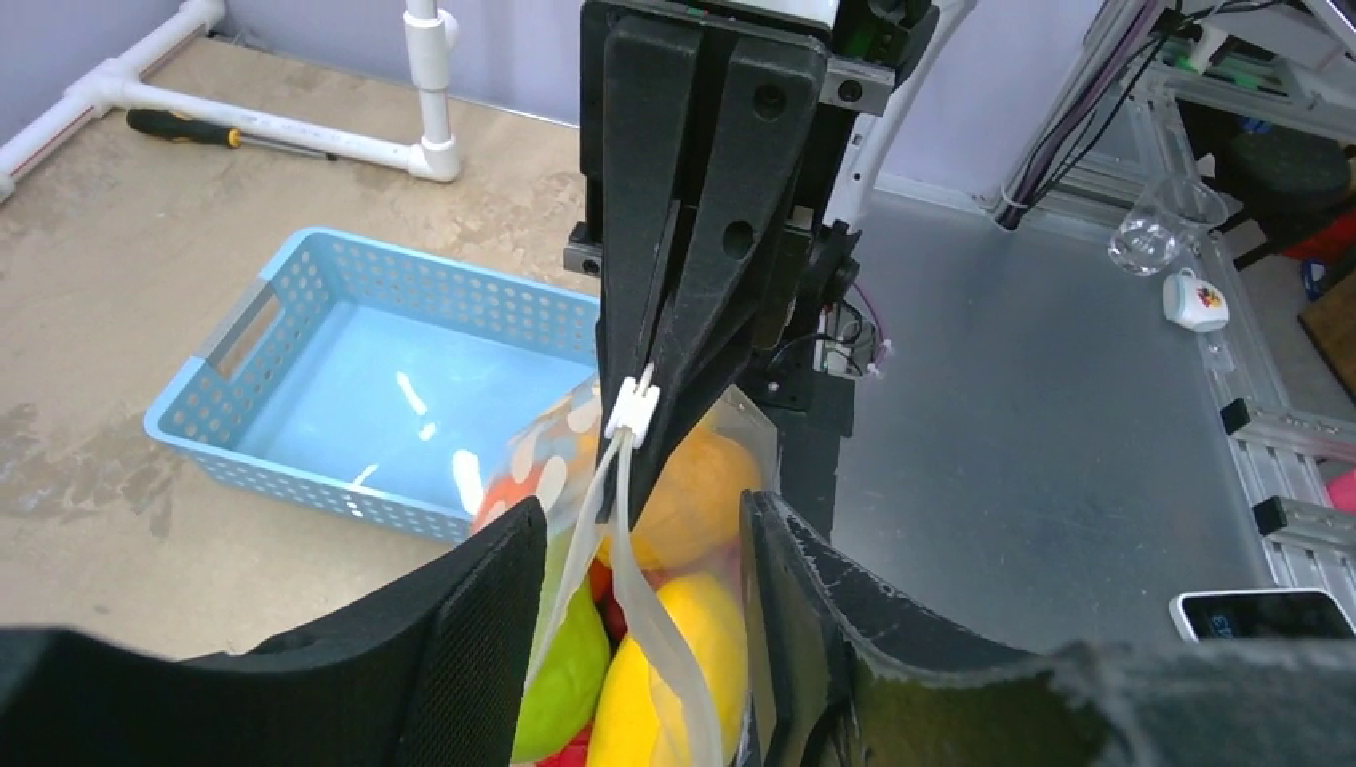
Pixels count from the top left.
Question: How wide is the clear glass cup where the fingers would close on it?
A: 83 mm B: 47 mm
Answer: A: 83 mm

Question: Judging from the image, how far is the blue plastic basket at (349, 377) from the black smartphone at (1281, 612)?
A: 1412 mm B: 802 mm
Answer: B: 802 mm

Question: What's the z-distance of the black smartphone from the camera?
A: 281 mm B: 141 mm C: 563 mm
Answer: C: 563 mm

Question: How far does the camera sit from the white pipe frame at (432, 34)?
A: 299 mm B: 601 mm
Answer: B: 601 mm

